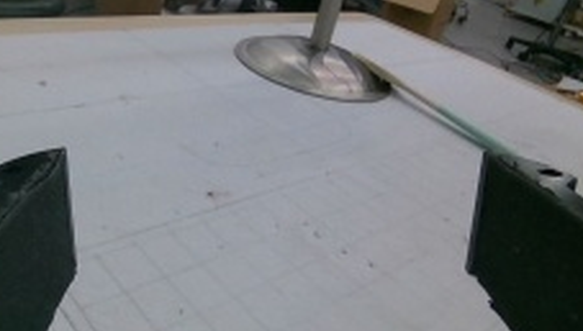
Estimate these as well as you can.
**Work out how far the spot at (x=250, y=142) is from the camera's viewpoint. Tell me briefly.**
Close to 0.36 m.

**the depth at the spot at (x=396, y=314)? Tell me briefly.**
Somewhere near 0.25 m.

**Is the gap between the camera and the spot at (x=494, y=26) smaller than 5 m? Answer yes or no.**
yes

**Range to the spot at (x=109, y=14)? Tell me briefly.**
I'd say 2.22 m.

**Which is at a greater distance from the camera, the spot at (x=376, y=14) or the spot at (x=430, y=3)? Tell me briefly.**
The spot at (x=376, y=14) sits farther back.

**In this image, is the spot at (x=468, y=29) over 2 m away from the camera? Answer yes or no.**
yes

